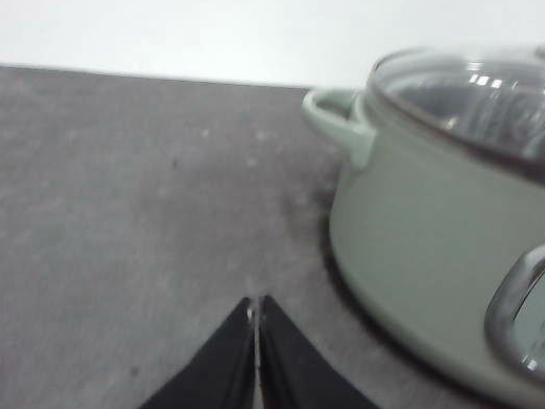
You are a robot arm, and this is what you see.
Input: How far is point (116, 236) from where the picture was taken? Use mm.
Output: Around 358 millimetres.
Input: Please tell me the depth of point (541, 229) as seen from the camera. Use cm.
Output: Around 19.6 centimetres.
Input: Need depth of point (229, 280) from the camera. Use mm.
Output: Around 330 millimetres.
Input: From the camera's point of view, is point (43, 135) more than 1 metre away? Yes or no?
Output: No.
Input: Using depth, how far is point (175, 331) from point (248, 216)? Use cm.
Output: Around 13.9 centimetres.
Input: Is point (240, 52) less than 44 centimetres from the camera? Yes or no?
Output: No.
